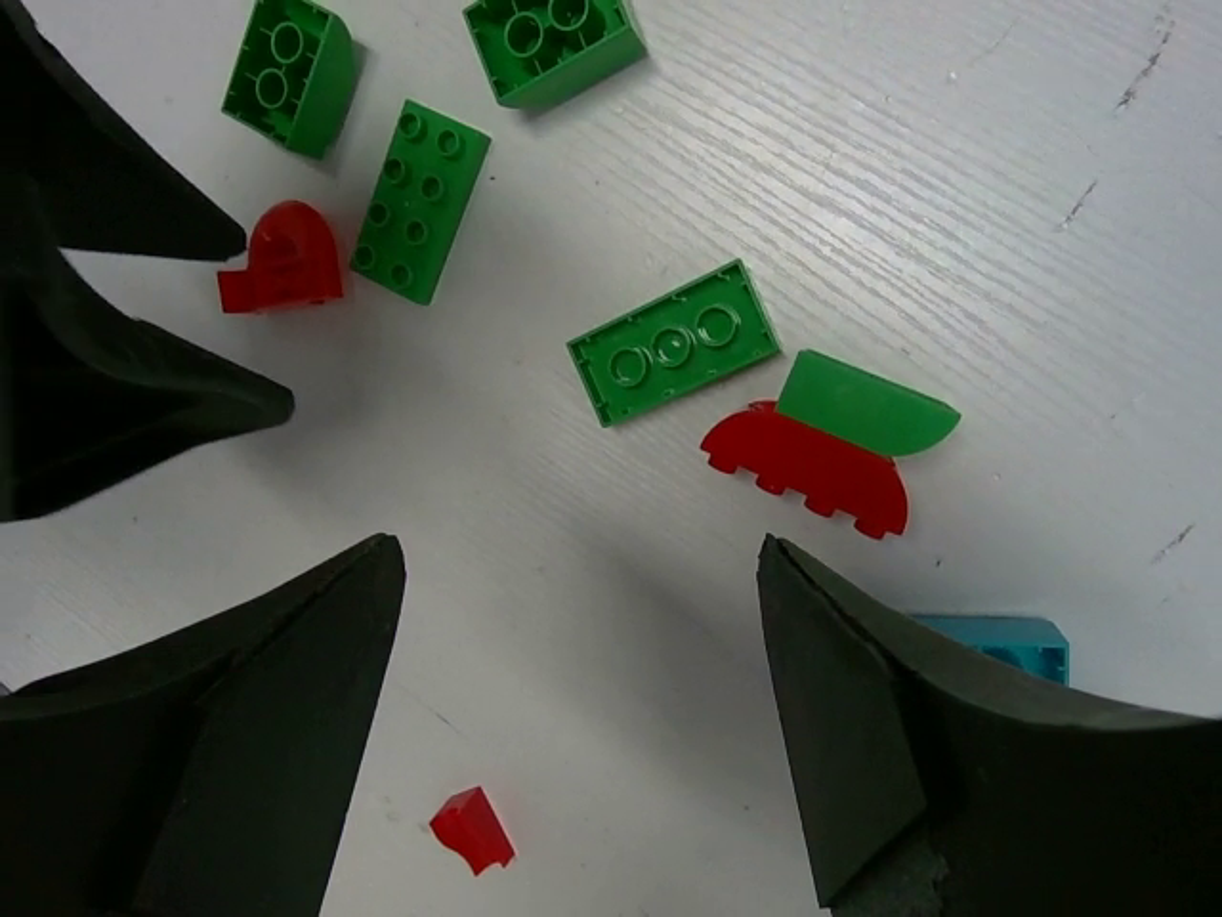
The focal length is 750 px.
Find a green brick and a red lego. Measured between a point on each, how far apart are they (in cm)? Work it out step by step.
Green brick: pixel (430, 170), depth ≈ 26.0 cm
Red lego: pixel (291, 272), depth ≈ 27.6 cm
Difference in the image plane ≈ 6.4 cm
Depth difference = 27.6 - 26.0 = 1.6 cm
Total distance = √(difference in the image plane² + depth difference²) = √(6.4² + 1.6²) = 6.6 cm
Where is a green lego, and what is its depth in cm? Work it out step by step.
Position in the image: (701, 333)
Edge pixels: (585, 383), (759, 306)
Span in the image = √((759 - 585)² + (383 - 306)²) = 190 px
Real span ≈ 6.3 cm
Distance = focal length × real span / span in the image = 750 × 6.3 / 190 = 24.9 cm
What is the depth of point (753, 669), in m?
0.26
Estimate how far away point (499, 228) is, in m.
0.27
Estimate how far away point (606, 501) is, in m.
0.27
